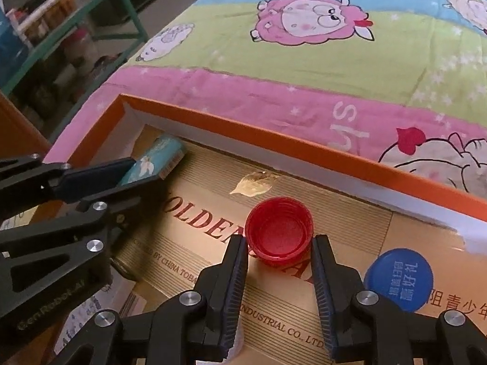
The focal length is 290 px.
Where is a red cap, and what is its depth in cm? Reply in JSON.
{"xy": [280, 225], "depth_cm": 13.1}
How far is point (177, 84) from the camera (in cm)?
21.8
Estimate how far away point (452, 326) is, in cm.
6.0
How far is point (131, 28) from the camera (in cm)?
173.1
